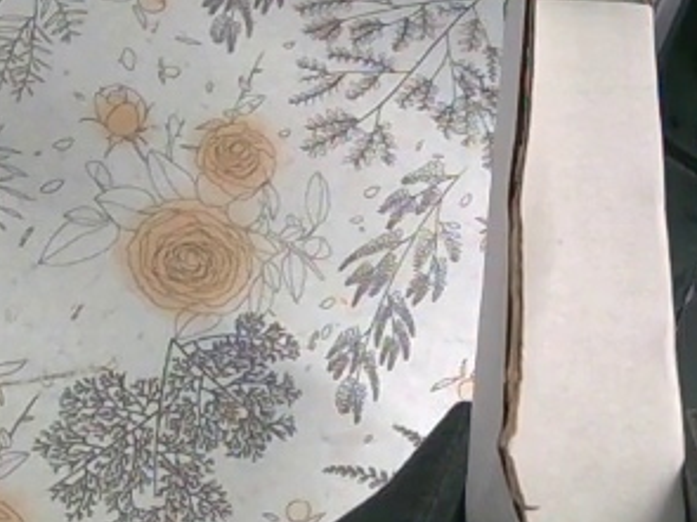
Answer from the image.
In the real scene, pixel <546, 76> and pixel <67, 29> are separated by 255 millimeters, point to point.
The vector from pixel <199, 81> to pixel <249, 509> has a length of 152 millimeters.
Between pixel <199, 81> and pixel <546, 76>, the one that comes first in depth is pixel <546, 76>.
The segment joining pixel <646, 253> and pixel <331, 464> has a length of 224 millimeters.
